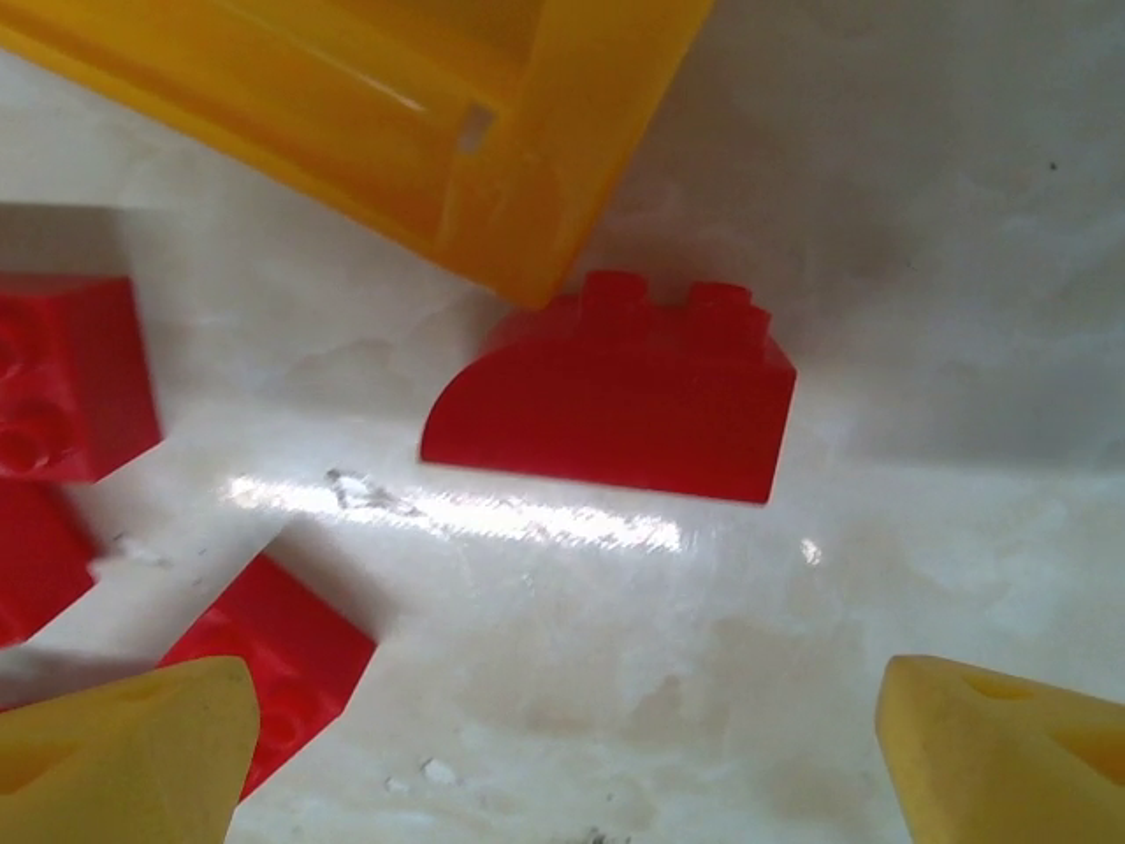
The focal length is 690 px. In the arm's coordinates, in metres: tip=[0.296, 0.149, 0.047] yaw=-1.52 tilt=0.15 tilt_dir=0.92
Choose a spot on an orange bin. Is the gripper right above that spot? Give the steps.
Orange bin: pixel (470, 127)
Where the gripper would land: (590, 539)
Offset right in the image ≈ -0.010 m
Offset up in the image ≈ 0.070 m
Image right, in the arm's axes = (cos(yaw), sin(yaw)) = (cos(-1.52), sin(-1.52)) = (0.051, -0.999)
Image up, in the arm's axes = (-sin(yaw), cos(yaw)) = (0.999, 0.051)
Move = offset right · image right + offset up · image up = -0.010 · (0.051, -0.999) + 0.070 · (0.999, 0.051) = (0.069, 0.014) m
Goal = tip + move = (0.296, 0.149) + (0.069, 0.014) = (0.365, 0.163) m
Distance to move = √(0.069² + 0.014²) = 0.070 m
Lined up (within 0.02 m)? 0.070 ≥ 0.02, so no
